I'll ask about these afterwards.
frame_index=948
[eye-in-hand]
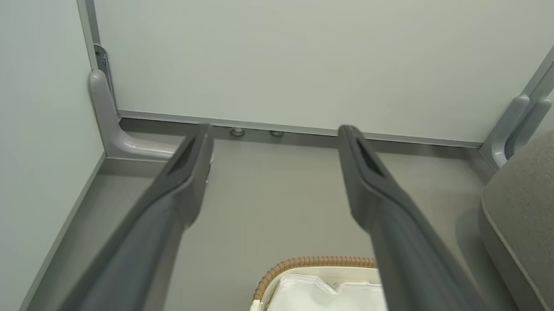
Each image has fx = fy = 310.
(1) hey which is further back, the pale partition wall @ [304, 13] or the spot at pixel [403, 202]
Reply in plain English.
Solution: Out of the pale partition wall @ [304, 13] and the spot at pixel [403, 202], the one further from the camera is the pale partition wall @ [304, 13].
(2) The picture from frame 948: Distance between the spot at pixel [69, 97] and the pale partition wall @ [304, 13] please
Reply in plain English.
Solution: The Euclidean distance from the spot at pixel [69, 97] to the pale partition wall @ [304, 13] measures 42.1cm.
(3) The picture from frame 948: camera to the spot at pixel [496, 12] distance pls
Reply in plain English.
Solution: The estimated depth of the spot at pixel [496, 12] from the camera is 58.2cm.
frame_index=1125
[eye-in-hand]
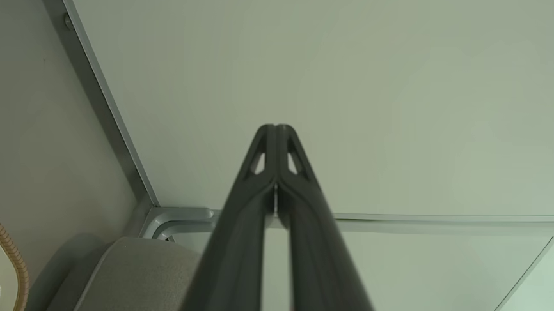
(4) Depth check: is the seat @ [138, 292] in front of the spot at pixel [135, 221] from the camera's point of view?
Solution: Yes
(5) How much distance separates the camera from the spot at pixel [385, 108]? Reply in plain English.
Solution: Along the camera's viewing axis, the spot at pixel [385, 108] is 63.8cm out.
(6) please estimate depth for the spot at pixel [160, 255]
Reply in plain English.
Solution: From the viewpoint of this photo, the spot at pixel [160, 255] is 66.4cm away.
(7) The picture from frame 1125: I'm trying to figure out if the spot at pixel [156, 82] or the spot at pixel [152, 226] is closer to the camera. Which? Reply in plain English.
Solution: Measured from the camera, the closer of the spot at pixel [156, 82] and the spot at pixel [152, 226] is the spot at pixel [156, 82].
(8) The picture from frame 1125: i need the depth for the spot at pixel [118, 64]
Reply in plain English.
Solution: Measured from the camera, the spot at pixel [118, 64] is 60.3cm away.
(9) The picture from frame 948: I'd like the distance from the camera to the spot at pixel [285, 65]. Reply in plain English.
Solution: The picture puts the spot at pixel [285, 65] at a depth of 62.9cm.
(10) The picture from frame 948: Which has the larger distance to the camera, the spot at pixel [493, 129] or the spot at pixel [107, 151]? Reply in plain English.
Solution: Of the pair the spot at pixel [493, 129] and the spot at pixel [107, 151], the one farther out is the spot at pixel [493, 129].
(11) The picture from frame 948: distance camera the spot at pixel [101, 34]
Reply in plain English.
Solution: The spot at pixel [101, 34] sits 55.1cm from the camera.
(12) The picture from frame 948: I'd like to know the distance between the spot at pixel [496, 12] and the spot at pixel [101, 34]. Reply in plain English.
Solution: The direct distance between the spot at pixel [496, 12] and the spot at pixel [101, 34] works out to 77.1cm.
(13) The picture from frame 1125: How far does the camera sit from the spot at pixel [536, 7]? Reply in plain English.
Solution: The camera is separated from the spot at pixel [536, 7] by 47.3cm.
